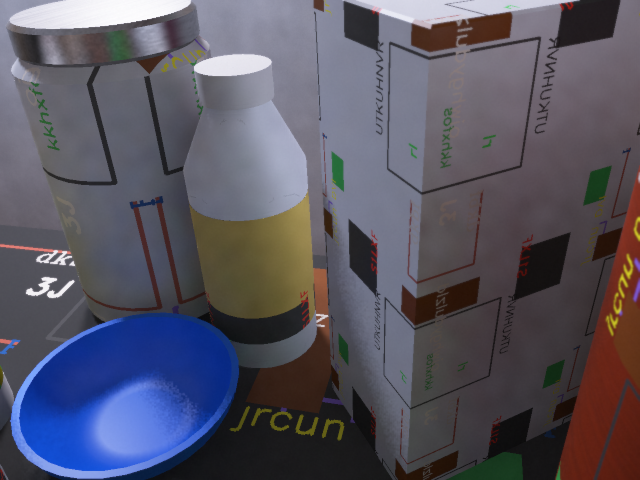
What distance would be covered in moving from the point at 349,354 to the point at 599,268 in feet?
0.315

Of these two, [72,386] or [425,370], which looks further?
[72,386]

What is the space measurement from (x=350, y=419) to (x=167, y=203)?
0.125 meters

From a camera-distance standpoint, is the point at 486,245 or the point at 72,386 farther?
the point at 72,386

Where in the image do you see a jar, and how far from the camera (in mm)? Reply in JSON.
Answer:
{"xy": [118, 143], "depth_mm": 243}

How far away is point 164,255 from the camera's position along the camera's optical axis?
276 millimetres

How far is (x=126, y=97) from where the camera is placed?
0.770ft

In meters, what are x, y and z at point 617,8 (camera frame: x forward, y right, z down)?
(0.146, 0.075, -0.058)

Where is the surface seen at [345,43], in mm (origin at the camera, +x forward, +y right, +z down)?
(164, 7, -55)

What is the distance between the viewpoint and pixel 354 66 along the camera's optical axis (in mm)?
163

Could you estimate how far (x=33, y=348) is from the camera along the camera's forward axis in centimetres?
29.6

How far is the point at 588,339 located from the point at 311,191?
0.368 metres

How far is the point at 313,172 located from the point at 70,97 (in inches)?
12.96

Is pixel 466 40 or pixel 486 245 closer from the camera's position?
pixel 466 40

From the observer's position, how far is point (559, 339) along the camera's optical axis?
0.684 ft

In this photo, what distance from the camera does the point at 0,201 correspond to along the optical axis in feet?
2.172

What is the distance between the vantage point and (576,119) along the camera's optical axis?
0.522ft

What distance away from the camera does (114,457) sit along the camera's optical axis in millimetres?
233
